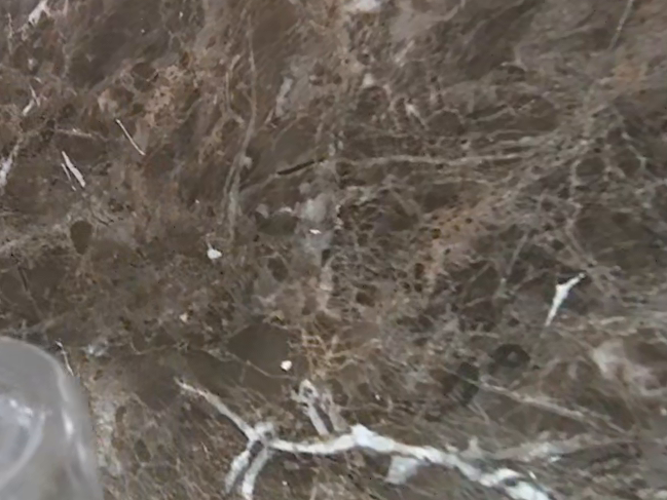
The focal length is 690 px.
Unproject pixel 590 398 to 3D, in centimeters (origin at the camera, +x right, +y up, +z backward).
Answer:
(7.4, -4.2, -24.4)

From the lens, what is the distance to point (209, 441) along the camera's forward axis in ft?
0.978

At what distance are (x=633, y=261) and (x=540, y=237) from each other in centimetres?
2.6

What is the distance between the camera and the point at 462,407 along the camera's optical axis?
0.258 metres

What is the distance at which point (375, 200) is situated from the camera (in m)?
0.277

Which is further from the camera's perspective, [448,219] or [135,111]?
[135,111]

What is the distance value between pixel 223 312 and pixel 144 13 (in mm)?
150

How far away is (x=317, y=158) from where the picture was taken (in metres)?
0.289

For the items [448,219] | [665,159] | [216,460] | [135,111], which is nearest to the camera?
[665,159]

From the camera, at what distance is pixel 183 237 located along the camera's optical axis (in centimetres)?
31.3

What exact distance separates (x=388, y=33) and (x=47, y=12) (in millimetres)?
209

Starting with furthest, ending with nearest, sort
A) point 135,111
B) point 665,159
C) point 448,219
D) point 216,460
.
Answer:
point 135,111 → point 216,460 → point 448,219 → point 665,159

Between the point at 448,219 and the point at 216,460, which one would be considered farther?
the point at 216,460

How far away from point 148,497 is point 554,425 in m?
0.171

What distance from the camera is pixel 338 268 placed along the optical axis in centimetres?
28.1

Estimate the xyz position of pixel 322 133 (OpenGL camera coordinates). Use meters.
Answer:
(-0.007, 0.045, -0.289)

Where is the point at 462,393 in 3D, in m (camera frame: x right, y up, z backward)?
(0.040, -0.045, -0.259)

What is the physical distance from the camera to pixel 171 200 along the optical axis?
31.8 centimetres

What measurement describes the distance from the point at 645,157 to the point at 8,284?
0.303 meters

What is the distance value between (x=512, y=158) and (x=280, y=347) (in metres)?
0.109

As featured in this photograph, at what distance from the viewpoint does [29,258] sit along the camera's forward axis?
0.357 m

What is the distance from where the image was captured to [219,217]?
1.004ft

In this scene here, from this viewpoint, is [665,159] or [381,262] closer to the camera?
[665,159]
